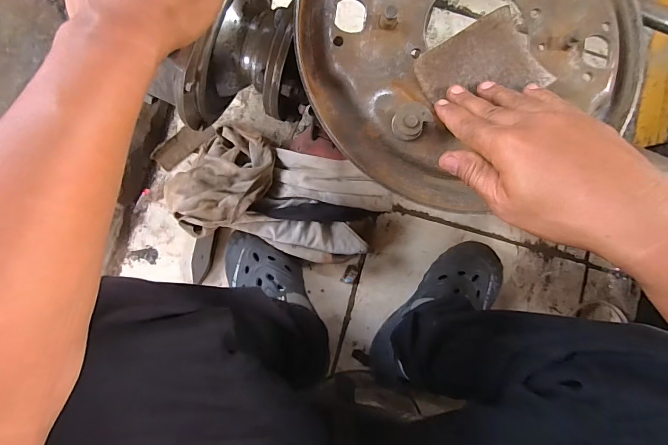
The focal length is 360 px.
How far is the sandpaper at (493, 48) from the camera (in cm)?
30.5
